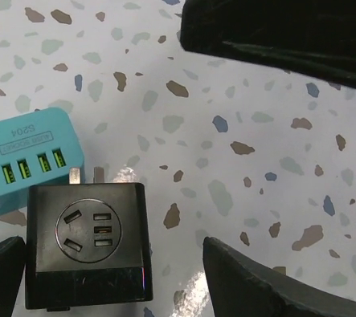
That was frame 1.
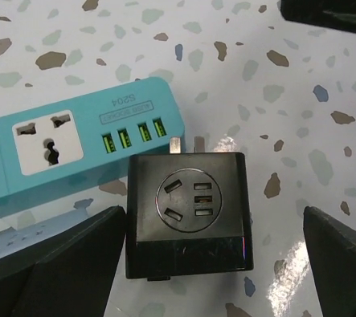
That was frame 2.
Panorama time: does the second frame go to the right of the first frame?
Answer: No
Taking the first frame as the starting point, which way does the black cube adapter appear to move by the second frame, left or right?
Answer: Right
